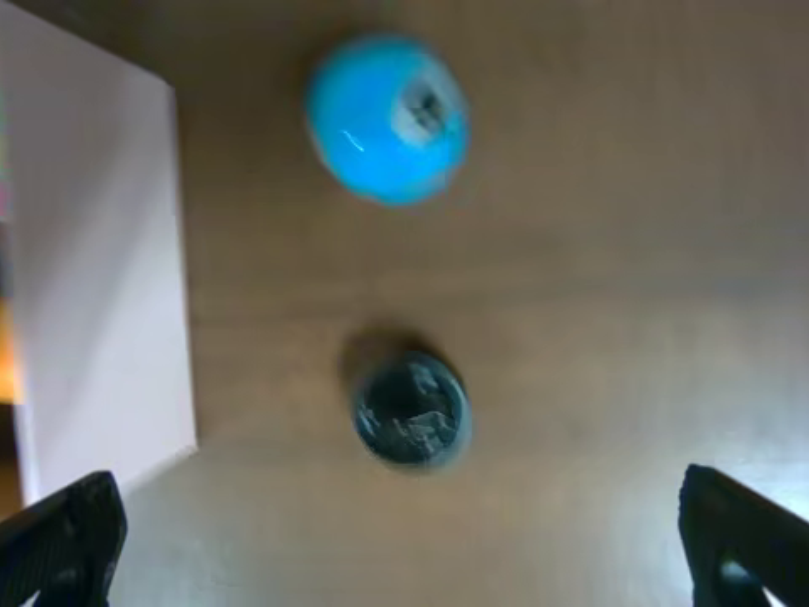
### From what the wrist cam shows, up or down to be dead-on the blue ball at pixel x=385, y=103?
Up

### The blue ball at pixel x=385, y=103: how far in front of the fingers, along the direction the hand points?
13.4 centimeters

